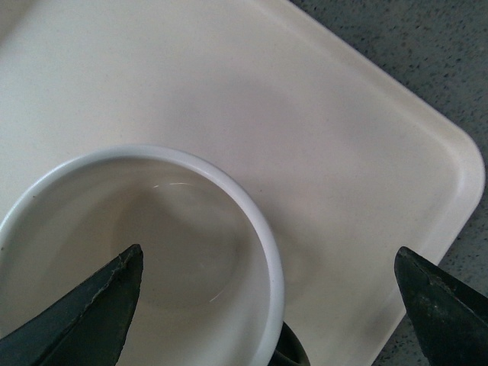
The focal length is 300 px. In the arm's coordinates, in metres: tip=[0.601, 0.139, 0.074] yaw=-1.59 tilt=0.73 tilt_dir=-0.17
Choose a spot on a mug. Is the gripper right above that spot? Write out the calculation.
Mug: at (210, 305)
Spot straight below the gripper: (268, 254)
Offset right in the image ≈ -0.014 m
Offset up in the image ≈ -0.031 m
Image right, in the arm's axes = (cos(yaw), sin(yaw)) = (cos(-1.59), sin(-1.59)) = (-0.019, -1.000)
Image up, in the arm's axes = (-sin(yaw), cos(yaw)) = (1.000, -0.019)
Move = offset right × image right + offset up × image up = -0.014 × (-0.019, -1.000) + (-0.031) × (1.000, -0.019) = (-0.031, 0.015) m
New position = tip + move = (0.601, 0.139) + (-0.031, 0.015) = (0.570, 0.154) m
Distance to move = √((-0.031)² + 0.015²) = 0.034 m
Lined up (within 0.02 m)? 0.034 ≥ 0.02, so no
